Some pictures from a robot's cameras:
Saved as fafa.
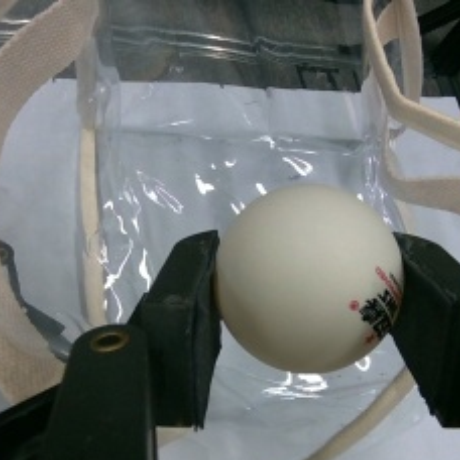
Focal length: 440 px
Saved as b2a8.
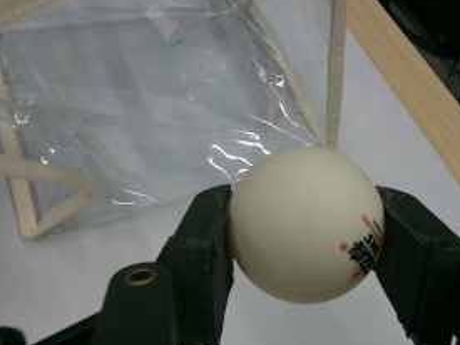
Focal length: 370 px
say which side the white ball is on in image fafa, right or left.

right

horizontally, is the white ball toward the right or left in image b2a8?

right

